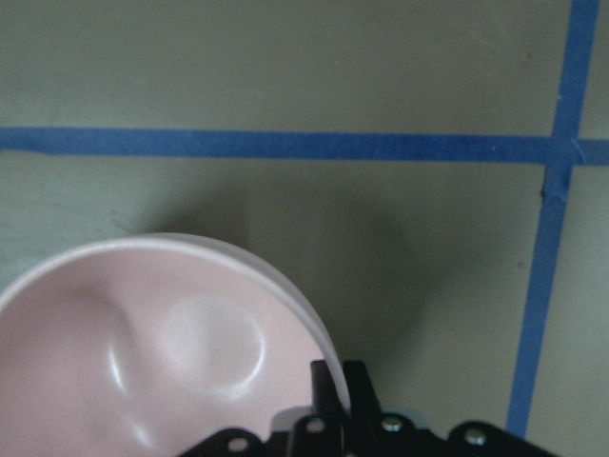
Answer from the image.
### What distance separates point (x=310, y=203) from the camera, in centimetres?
Approximately 17.0 cm

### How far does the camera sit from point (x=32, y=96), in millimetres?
Approximately 158 mm

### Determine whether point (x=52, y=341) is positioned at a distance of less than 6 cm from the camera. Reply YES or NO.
NO

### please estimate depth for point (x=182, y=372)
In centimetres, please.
Approximately 17.4 cm

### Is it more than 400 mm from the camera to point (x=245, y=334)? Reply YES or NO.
NO

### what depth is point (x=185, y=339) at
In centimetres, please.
Approximately 17.1 cm

